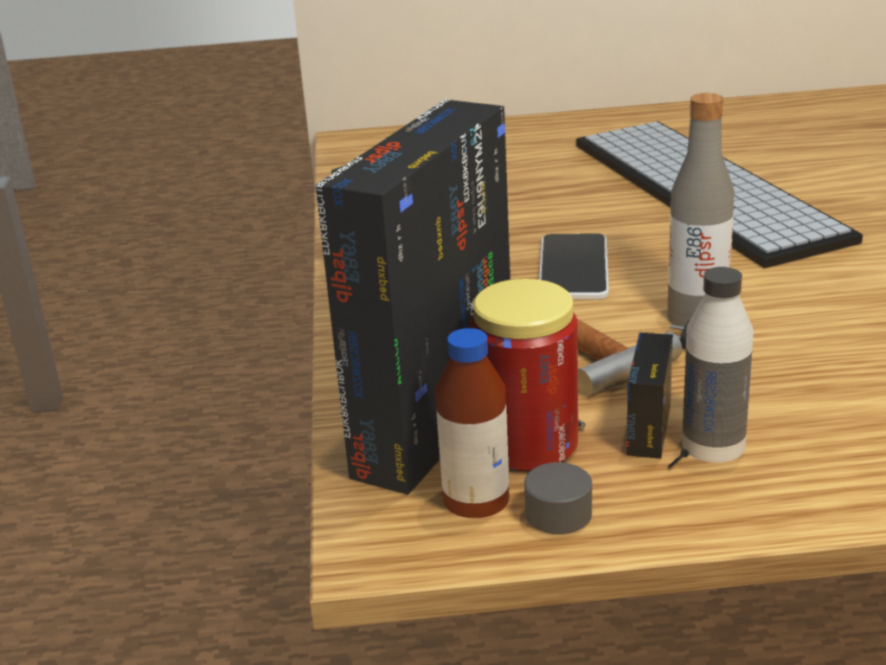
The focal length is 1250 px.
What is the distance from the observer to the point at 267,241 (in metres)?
3.648

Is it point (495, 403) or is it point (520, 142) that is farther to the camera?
point (520, 142)

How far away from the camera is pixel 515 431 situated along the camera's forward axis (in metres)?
1.032

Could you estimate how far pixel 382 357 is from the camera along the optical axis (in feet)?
3.214

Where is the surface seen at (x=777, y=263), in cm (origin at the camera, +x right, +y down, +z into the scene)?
(36.3, -7.5, 136.2)

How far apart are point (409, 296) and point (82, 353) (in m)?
2.315

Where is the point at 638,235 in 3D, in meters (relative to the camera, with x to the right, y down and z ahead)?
(0.227, -0.113, 1.455)

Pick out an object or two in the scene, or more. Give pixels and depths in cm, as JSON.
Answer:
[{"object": "box", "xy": [649, 395], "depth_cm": 103.3}, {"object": "phone", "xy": [576, 264], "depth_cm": 137.8}]

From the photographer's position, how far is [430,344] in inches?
40.22

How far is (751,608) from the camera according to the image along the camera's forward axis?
2.174 metres

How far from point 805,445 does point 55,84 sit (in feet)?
15.184

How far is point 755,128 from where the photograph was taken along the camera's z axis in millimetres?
1737

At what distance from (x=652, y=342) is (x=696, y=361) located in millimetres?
76

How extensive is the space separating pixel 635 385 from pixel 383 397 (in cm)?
20.9

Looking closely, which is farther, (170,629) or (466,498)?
(170,629)

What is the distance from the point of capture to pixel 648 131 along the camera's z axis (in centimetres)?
170.5

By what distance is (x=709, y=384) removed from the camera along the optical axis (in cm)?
101.8
